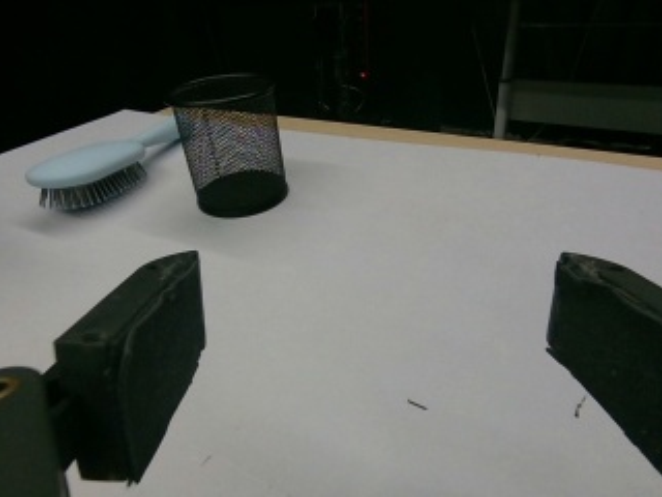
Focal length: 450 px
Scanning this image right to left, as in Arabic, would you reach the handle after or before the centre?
After
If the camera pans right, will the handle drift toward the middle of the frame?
No
